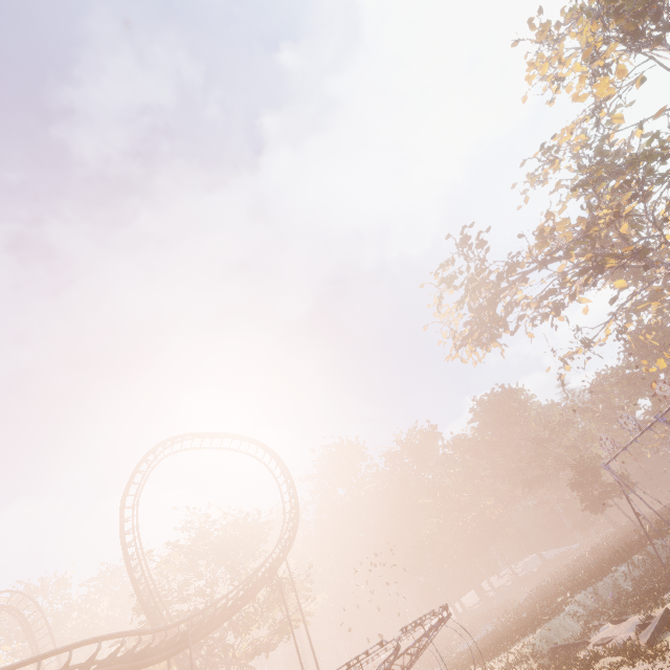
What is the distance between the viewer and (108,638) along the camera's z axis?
49.6ft

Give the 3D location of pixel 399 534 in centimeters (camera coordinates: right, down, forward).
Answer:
(1168, 3618, 6078)

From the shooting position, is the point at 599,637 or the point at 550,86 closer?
the point at 599,637

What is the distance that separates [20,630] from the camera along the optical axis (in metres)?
53.9

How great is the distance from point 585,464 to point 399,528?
35.5m

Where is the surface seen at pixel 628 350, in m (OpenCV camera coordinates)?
(46.87, 2.42, 53.47)

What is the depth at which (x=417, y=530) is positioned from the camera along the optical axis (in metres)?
61.2

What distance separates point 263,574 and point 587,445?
194 ft

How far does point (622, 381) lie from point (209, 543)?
60367 mm

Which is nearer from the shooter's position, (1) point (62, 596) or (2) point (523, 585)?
(1) point (62, 596)

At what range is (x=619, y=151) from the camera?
27.2m

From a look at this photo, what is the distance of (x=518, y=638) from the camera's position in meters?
22.9

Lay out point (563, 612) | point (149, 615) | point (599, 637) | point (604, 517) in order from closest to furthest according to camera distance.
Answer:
point (599, 637) < point (563, 612) < point (149, 615) < point (604, 517)

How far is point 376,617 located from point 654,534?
179ft

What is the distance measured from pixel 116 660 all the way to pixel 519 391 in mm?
65426

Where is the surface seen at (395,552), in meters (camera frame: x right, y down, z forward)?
(11.44, 41.28, 63.66)

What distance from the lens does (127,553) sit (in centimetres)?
2481

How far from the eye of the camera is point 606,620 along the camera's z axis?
19.6 meters

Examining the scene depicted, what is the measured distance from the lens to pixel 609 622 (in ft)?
60.8

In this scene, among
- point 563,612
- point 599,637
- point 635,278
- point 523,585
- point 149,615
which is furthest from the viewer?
point 523,585

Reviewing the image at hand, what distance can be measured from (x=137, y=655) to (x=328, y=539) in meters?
59.3

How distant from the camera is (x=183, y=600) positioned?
2789 cm
